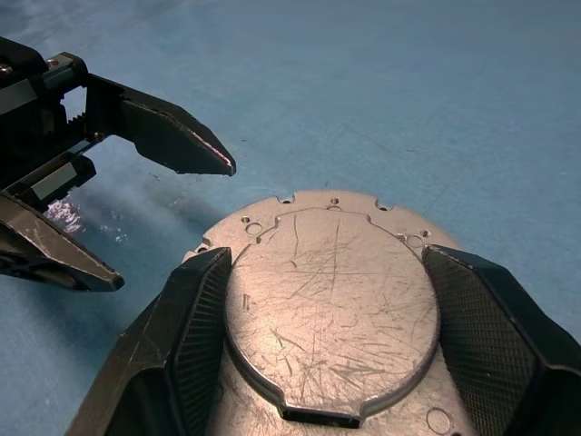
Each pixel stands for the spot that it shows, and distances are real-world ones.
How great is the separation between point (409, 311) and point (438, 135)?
15.1 centimetres

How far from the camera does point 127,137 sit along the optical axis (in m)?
0.155

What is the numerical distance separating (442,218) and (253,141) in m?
0.121

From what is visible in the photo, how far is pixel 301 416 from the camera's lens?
0.247ft

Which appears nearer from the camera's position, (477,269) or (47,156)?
(477,269)

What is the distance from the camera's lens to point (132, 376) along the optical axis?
0.193 feet

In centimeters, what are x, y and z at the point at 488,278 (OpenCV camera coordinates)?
(4.4, 1.3, 7.7)

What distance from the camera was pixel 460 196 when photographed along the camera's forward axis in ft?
0.586

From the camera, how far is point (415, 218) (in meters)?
0.117

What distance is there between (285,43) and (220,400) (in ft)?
1.002

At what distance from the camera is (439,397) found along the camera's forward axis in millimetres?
79

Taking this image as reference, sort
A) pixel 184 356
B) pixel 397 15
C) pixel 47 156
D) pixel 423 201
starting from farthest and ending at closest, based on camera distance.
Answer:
1. pixel 397 15
2. pixel 423 201
3. pixel 47 156
4. pixel 184 356

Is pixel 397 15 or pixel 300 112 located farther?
pixel 397 15

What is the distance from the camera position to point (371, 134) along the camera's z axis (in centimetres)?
21.6

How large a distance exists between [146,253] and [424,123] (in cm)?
17.5

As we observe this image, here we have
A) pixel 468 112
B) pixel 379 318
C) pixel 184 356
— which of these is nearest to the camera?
pixel 184 356

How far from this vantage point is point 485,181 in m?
0.183

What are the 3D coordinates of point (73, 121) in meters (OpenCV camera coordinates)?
(-0.090, -0.041, 0.152)

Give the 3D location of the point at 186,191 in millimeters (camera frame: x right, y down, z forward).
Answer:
(-56, -15, 204)

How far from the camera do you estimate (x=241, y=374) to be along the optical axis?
0.085 meters

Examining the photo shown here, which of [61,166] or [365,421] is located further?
[61,166]

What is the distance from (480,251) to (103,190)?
0.207 m

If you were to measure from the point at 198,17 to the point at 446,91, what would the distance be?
0.294m
